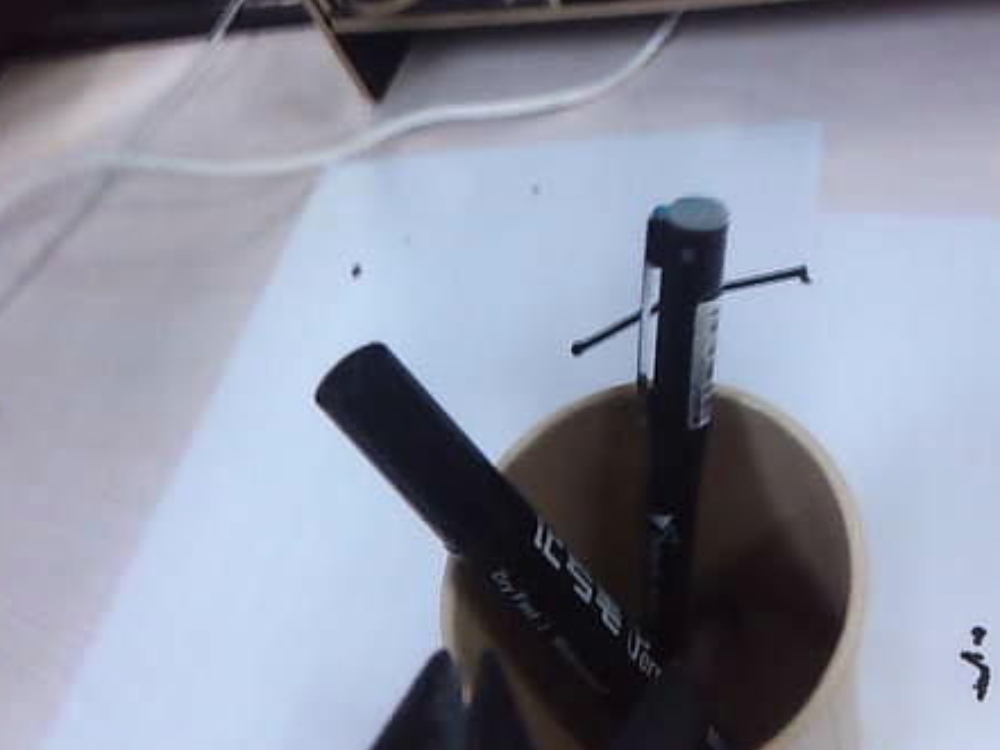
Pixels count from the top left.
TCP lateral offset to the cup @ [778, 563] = Right: 5.4 cm.
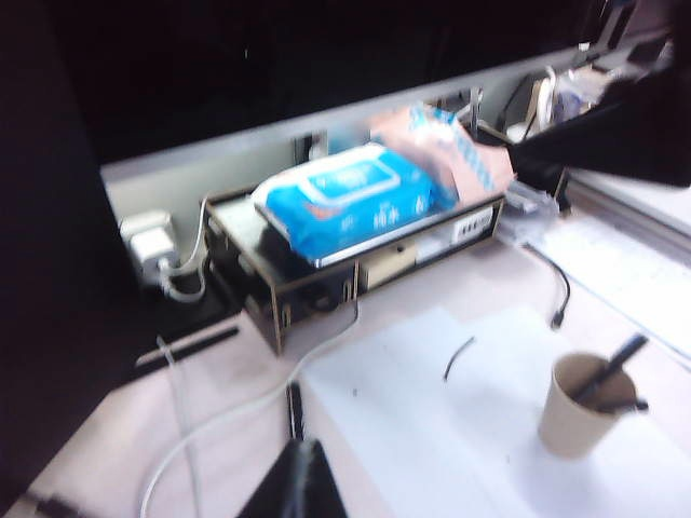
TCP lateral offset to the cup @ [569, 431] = Right: 20.6 cm.
